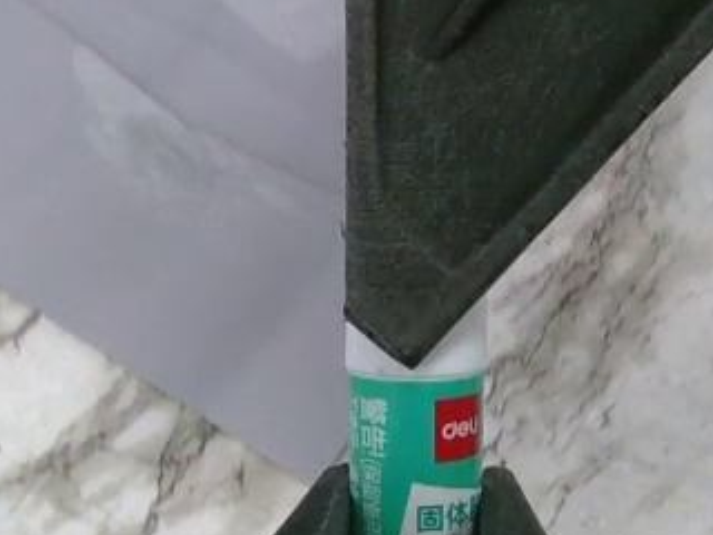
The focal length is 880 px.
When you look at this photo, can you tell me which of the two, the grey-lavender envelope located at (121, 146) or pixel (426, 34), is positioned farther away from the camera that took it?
grey-lavender envelope located at (121, 146)
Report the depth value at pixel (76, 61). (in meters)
0.341
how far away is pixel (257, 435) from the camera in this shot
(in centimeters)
29.1
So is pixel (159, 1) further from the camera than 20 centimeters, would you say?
yes
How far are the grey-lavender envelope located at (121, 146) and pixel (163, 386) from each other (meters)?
0.089
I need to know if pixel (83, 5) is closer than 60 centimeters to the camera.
yes
